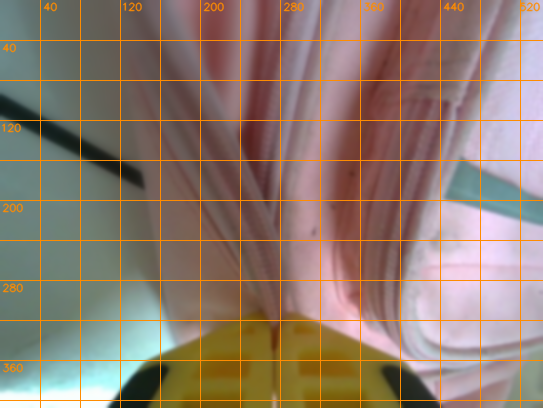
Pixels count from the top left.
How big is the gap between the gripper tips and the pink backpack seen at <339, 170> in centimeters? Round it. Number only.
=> 5
